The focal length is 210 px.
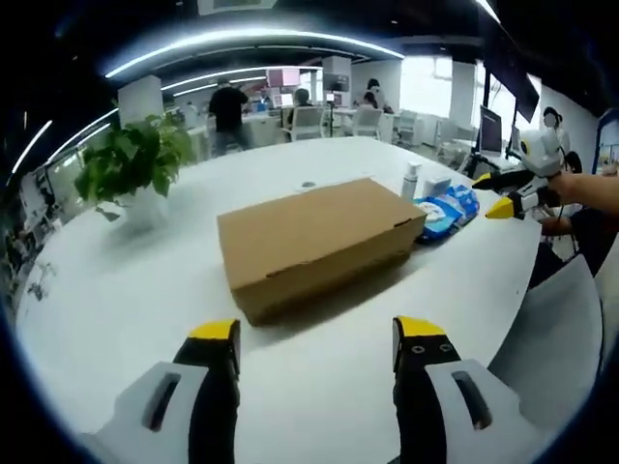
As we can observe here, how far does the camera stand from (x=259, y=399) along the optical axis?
16.2cm

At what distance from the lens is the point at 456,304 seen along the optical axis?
251 millimetres

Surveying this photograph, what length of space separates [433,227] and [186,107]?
5.911 m

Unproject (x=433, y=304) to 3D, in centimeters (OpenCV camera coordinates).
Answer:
(17.7, 11.3, 25.8)

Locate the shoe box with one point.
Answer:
(319, 244)

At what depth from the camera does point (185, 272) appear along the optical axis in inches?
12.39

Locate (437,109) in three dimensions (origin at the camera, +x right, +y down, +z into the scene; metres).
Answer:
(2.960, -2.956, 3.728)

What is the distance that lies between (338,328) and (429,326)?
172mm

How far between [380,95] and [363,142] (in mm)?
2650

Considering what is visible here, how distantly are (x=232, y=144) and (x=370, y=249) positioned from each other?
9.335 feet

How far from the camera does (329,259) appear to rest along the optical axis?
236 mm

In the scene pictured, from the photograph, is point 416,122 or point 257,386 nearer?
point 257,386

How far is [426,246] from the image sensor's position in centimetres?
36.7

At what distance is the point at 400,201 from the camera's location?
1.061ft

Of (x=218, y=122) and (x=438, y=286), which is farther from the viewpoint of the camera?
(x=218, y=122)

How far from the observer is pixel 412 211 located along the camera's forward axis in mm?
298

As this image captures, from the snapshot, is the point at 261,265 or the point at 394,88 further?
the point at 394,88

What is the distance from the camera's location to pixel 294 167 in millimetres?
720
